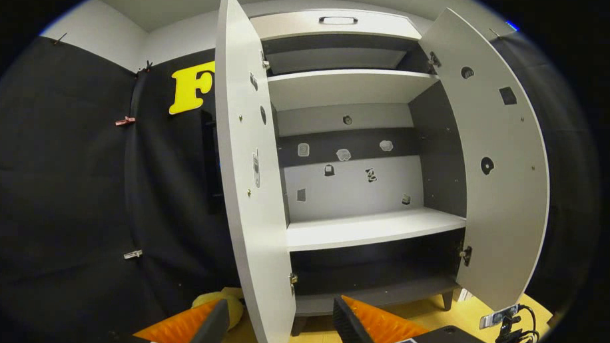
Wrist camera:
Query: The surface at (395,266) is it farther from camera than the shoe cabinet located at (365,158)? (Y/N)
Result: N
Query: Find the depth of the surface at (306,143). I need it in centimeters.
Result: around 71.5 centimeters
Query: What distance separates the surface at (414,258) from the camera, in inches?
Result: around 23.6 inches
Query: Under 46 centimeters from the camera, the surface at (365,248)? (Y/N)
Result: N
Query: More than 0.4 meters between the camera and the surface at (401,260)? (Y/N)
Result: Y
